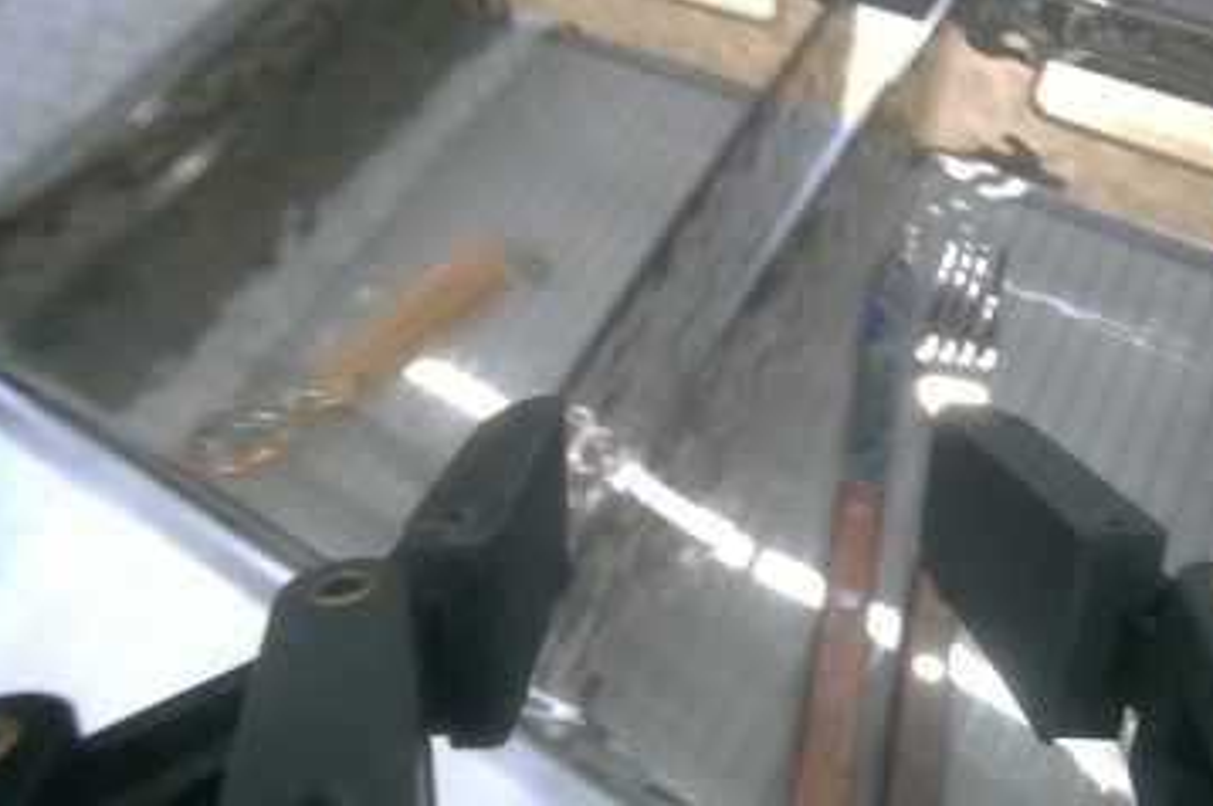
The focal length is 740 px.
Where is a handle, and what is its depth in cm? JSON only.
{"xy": [462, 276], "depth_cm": 27.6}
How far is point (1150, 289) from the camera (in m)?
0.265
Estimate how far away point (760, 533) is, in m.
0.236
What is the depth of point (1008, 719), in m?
0.206
